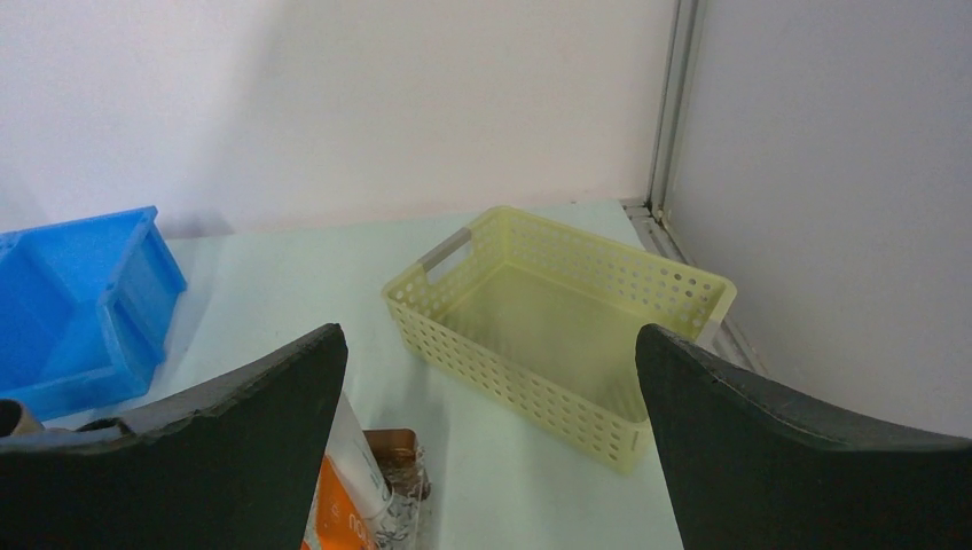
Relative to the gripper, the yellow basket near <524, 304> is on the right.
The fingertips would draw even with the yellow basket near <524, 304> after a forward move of 0.259 meters.
